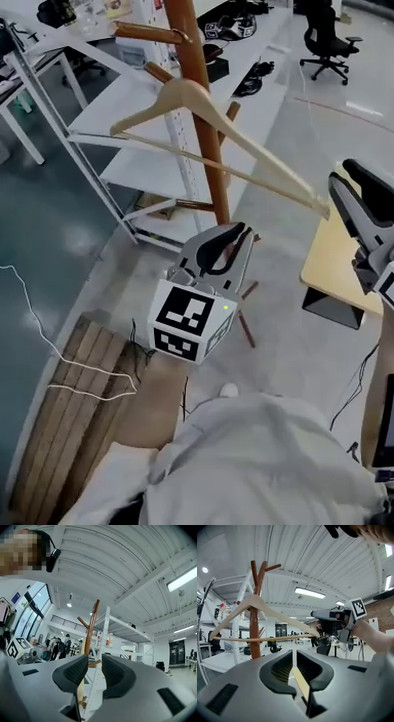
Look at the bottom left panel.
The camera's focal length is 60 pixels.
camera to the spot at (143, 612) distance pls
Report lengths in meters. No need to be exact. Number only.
1.9
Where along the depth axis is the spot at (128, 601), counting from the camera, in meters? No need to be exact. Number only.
1.7
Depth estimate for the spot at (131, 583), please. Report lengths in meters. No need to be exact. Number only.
1.2
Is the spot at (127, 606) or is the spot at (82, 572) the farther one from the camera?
spot at (127, 606)
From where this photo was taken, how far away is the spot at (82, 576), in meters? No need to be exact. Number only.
1.2
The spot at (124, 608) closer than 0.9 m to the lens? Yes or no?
No.
